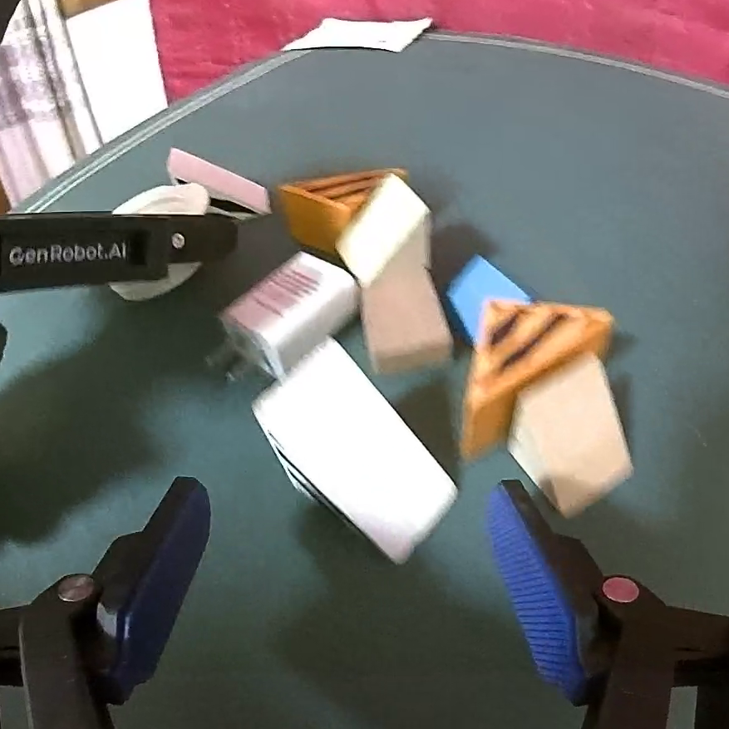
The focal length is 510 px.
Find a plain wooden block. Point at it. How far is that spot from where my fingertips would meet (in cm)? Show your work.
Where the fingertips would meet: at (349, 492), depth ~ 12.9 cm
Plain wooden block: at (406, 330), depth ~ 17.3 cm
Forward = object depth - fingertip depth = 17.3 - 12.9 = 4.4 cm
Right of the fingertips ~ 2.0 cm
Down from the fingertips ~ -4.3 cm
Total distance = sqrt(forward**2 + right**2 + down**2) = sqrt(4.4**2 + 2.0**2 + (-4.3)**2) = 6.5 cm
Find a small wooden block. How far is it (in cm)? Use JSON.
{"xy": [568, 442], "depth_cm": 13.3}
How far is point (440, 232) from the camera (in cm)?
23.1
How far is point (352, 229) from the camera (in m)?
0.204
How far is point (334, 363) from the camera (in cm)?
13.6
